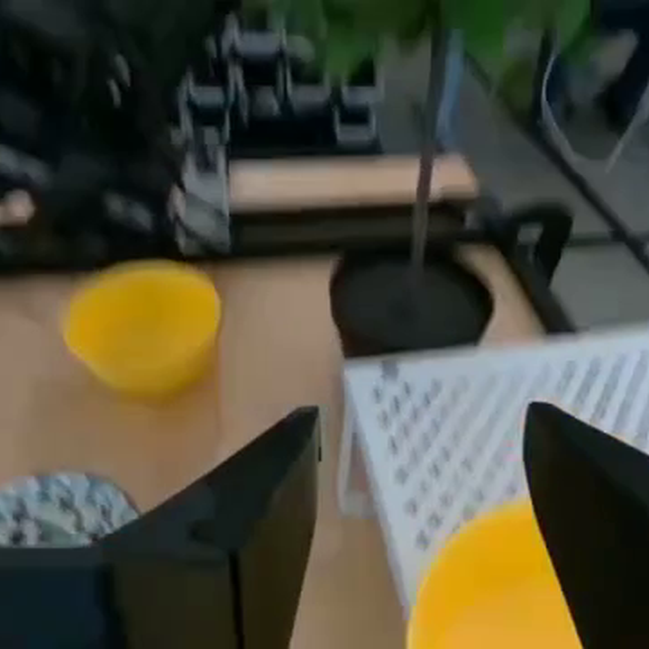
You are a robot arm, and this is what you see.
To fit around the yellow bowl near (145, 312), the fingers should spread 114 mm.
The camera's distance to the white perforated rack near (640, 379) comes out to 326 mm.
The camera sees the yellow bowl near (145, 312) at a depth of 497 mm.
